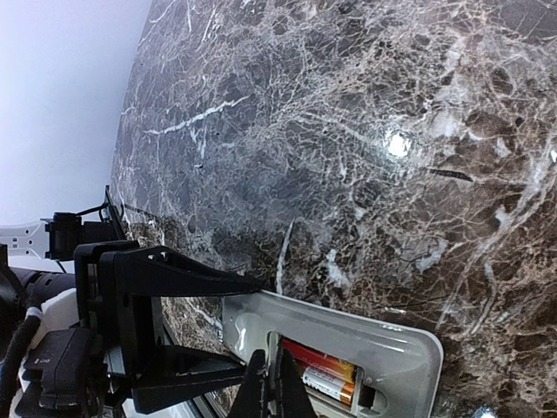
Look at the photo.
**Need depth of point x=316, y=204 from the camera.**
The camera is 14.6cm from point x=316, y=204.

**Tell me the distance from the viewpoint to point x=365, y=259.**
The camera is 12.2cm from point x=365, y=259.

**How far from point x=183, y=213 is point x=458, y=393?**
It comes to 25.1cm.

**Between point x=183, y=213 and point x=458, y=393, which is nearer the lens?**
Point x=458, y=393 is in front.

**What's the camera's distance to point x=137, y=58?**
54.3cm or so.

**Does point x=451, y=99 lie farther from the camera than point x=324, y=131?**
no

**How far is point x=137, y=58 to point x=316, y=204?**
Around 59.8cm, point to point.

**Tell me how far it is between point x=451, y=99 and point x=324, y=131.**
Around 6.5cm, point to point.

